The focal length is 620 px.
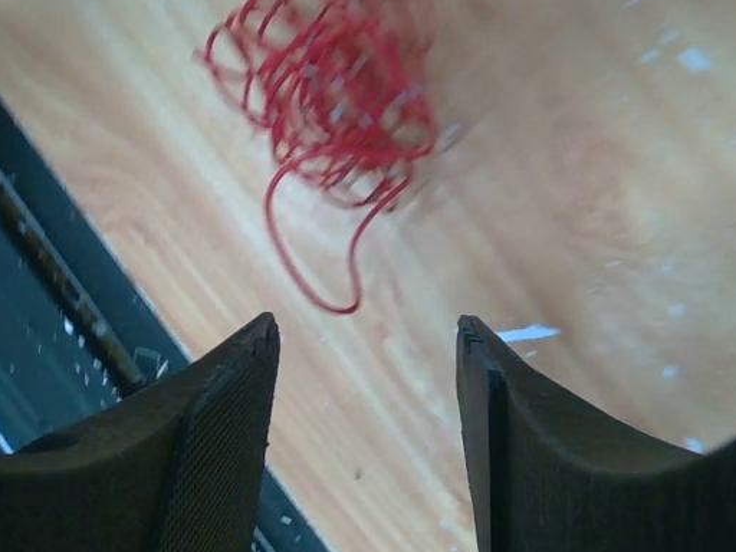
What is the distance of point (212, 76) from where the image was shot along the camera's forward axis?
0.234 meters

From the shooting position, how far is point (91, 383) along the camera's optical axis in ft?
0.893

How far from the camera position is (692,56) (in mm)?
186

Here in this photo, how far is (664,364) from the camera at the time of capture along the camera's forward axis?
7.99 inches

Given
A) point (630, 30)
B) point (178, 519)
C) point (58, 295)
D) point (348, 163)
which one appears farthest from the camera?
point (58, 295)

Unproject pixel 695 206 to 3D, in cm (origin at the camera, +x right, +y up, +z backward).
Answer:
(10.5, 2.2, -19.3)

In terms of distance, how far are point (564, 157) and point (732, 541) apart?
0.181 meters

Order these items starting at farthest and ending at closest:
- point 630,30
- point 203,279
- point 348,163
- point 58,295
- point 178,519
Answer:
point 58,295, point 203,279, point 348,163, point 630,30, point 178,519

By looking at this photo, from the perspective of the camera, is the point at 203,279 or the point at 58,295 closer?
the point at 203,279

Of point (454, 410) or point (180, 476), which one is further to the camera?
point (454, 410)

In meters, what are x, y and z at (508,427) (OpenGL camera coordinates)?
(0.019, -0.021, -0.085)

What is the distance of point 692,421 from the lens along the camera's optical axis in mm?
203

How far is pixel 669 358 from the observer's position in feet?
0.663

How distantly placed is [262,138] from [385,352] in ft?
0.303

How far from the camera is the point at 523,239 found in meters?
0.210

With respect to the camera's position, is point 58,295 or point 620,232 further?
point 58,295

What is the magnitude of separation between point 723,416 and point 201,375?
0.578 feet

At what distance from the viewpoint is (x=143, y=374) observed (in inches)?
10.72

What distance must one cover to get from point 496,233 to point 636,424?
0.081m

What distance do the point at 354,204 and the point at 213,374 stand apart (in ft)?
0.426

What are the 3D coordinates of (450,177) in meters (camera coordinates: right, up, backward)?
(0.029, 0.035, -0.214)

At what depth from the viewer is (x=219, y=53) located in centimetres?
23.2
